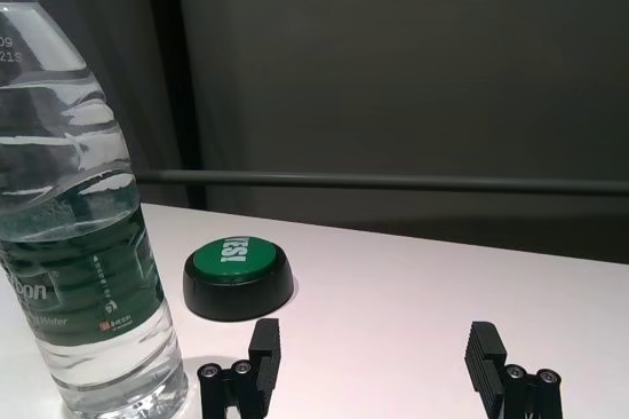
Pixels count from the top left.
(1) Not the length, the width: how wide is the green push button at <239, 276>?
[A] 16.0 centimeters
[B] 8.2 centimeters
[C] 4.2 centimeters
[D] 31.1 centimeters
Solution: B
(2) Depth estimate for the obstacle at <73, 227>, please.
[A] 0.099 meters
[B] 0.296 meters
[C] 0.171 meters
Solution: C
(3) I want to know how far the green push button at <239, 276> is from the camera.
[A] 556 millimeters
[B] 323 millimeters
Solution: B
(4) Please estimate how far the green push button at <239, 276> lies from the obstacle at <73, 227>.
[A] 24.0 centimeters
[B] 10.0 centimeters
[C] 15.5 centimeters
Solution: C
